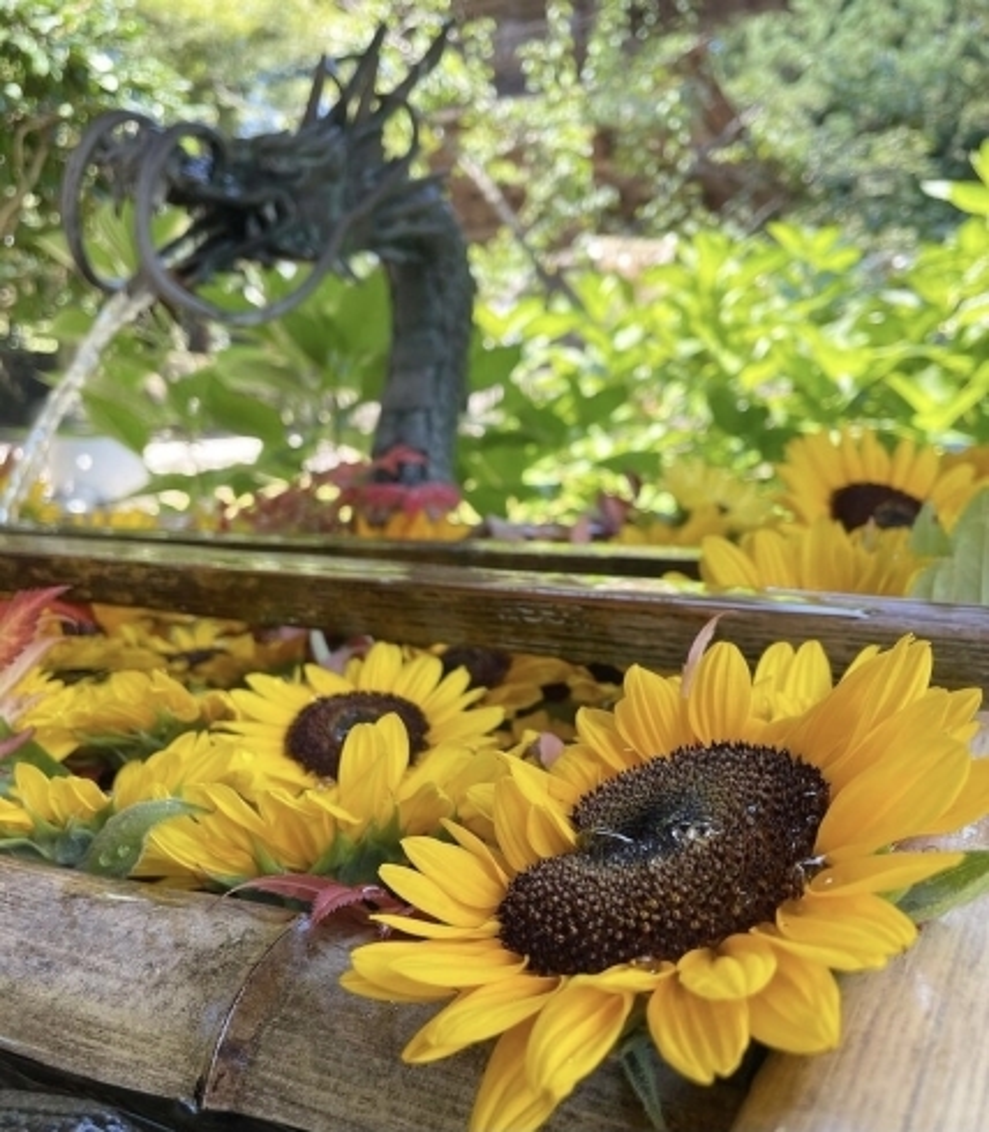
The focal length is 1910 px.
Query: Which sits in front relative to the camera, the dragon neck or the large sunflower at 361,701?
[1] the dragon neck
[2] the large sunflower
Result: 2
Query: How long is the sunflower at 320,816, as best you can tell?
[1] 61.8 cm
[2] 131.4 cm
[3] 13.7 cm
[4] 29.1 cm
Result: 3
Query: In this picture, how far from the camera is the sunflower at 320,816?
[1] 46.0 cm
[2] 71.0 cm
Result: 2
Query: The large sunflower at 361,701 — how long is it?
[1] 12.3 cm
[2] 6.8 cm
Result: 1
